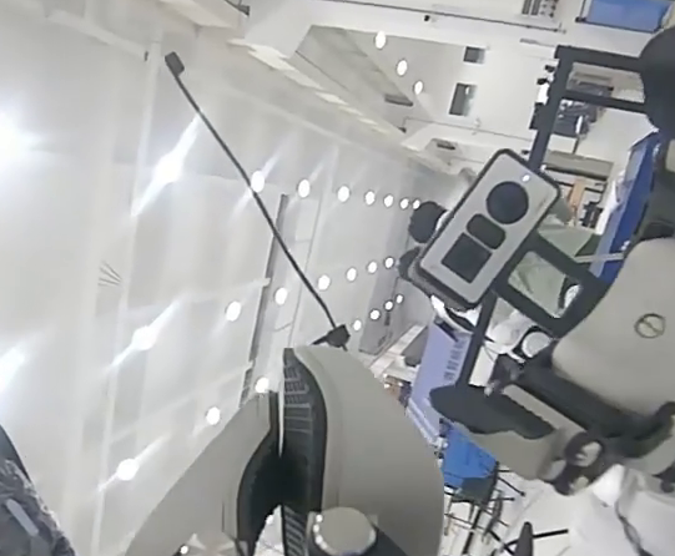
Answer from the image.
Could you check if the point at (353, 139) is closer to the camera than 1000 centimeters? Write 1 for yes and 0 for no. 1
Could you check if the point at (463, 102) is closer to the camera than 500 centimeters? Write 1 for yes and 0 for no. 0
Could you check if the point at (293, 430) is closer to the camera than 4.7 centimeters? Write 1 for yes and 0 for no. 0
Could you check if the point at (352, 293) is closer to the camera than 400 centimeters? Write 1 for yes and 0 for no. 0
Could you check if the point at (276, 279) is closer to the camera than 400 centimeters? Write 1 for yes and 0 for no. 0
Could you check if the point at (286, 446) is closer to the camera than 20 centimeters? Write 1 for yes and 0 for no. 1
